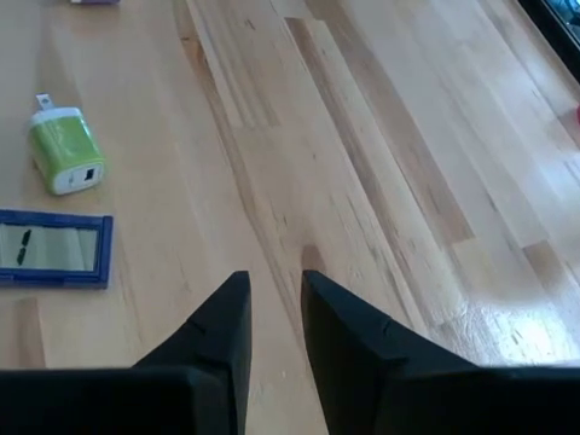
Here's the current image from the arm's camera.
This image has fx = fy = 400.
Find the depth of the green charger seen at x=70, y=161. (Unit: cm)
Answer:
19.2
I'm curious how long the green charger seen at x=70, y=161 is. (Unit: cm)
Answer:
5.6
For the log: distance between the small black rectangular plastic clock seen at x=29, y=248 and the green charger seen at x=70, y=161? (Unit: cm)
Answer:
4.5
Find the true width of the green charger seen at x=70, y=161. (Unit: cm)
Answer:
2.9
